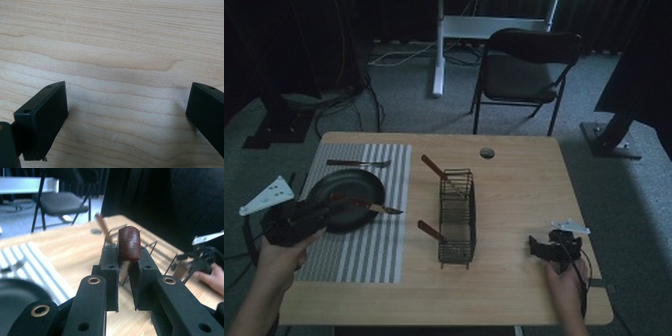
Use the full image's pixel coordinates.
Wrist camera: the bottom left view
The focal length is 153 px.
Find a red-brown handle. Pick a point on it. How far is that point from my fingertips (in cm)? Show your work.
Where the fingertips would meet: pixel (121, 262), depth ~ 11.4 cm
Red-brown handle: pixel (129, 242), depth ~ 8.4 cm
Ahead = object depth - fingertip depth = 8.4 - 11.4 = -3.0 cm
Right of the fingertips ~ 0.2 cm
Down from the fingertips ~ -1.3 cm
Straight-line distance = sqrt(ahead**2 + right**2 + down**2) = sqrt((-3.0)**2 + 0.2**2 + (-1.3)**2) = 3.3 cm
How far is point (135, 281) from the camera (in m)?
0.086
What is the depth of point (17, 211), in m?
1.831
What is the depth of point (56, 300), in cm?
35.0
